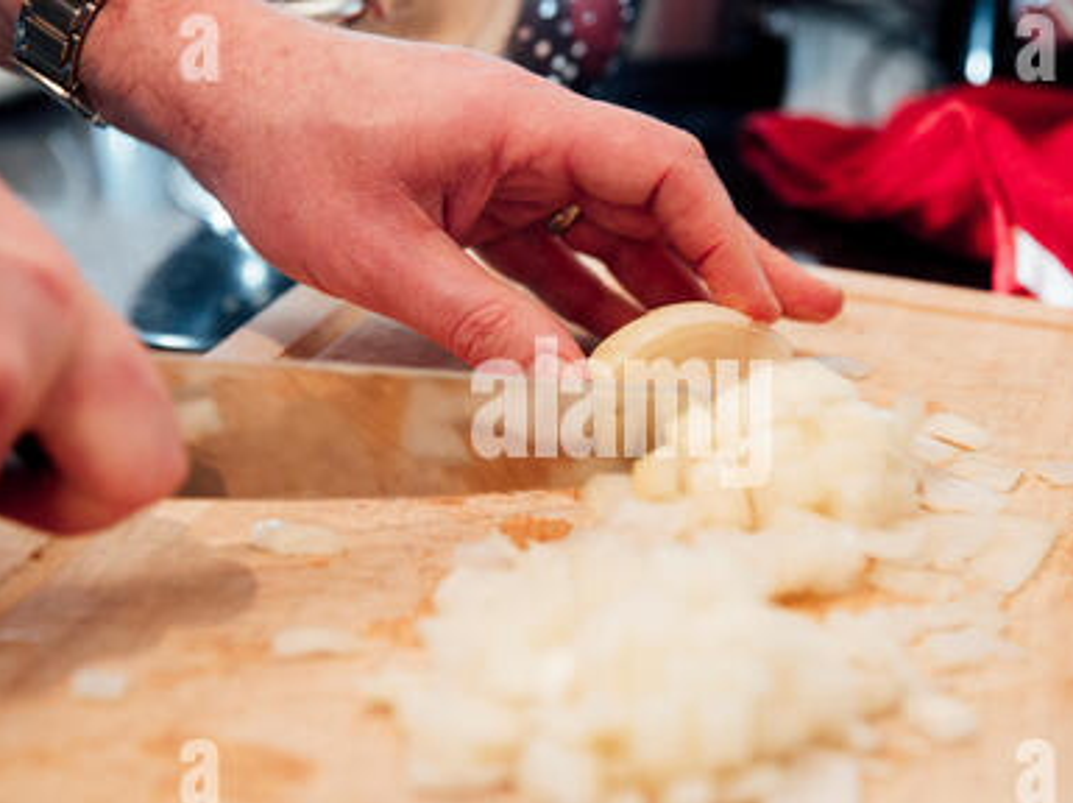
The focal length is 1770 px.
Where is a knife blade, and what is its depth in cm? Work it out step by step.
Pixel: (344, 433)
Endpoints: (26, 439), (622, 461)
Span in the image = sqrt((622 - 26)^2 + (461 - 439)^2) = 596 px
Actual span ≈ 13.2 cm
Depth = focal length * actual span / span in the image = 1770 * 13.2 / 596 = 39.2 cm
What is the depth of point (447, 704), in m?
0.353
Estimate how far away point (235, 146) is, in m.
0.438
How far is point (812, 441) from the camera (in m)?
0.412
